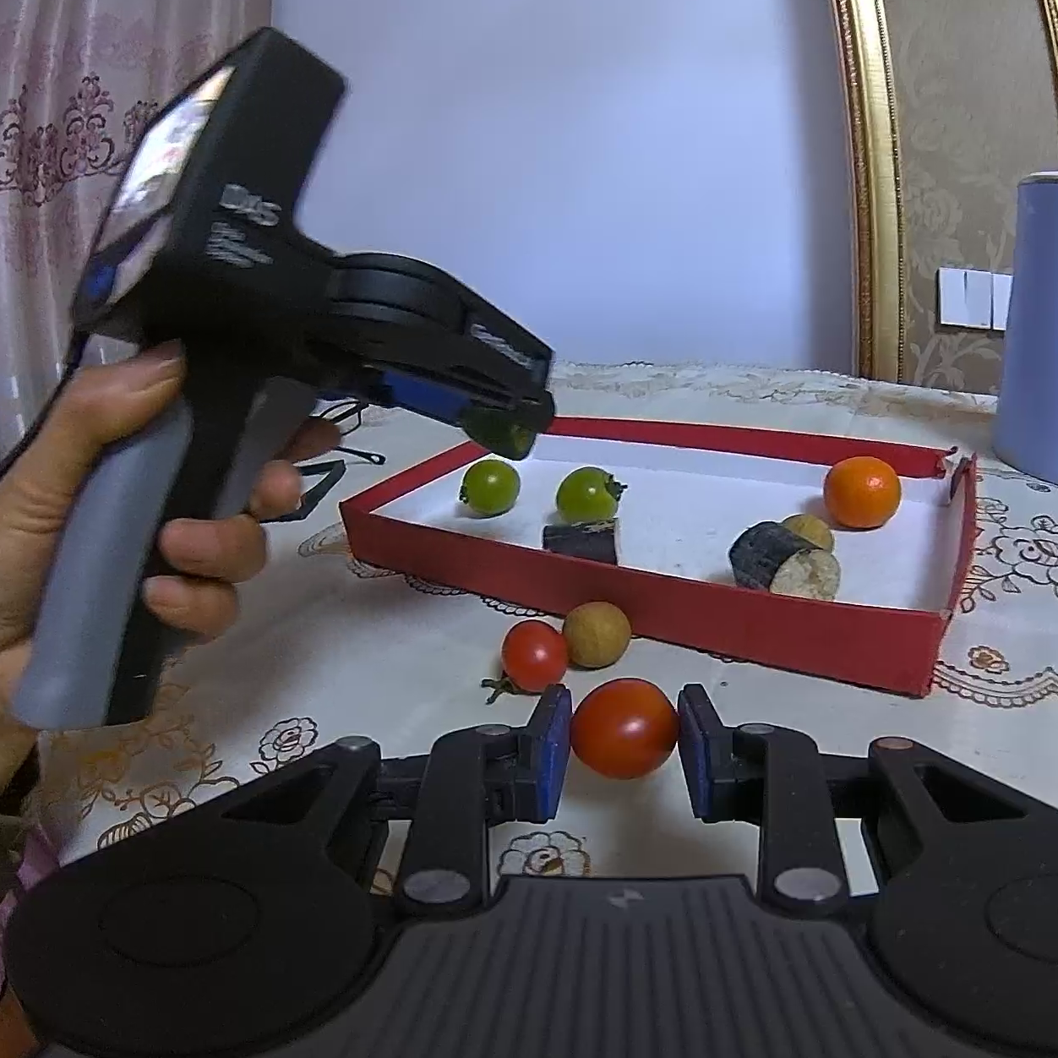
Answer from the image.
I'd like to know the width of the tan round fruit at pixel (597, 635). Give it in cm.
The tan round fruit at pixel (597, 635): about 2.5 cm.
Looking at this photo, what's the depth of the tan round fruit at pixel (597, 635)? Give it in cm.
Somewhere near 23.4 cm.
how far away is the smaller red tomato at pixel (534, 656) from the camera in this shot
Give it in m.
That's 0.228 m.
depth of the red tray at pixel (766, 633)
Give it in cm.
Depth: 22.3 cm.
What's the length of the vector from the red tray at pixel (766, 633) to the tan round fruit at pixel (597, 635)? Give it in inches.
Just about 2.5 in.
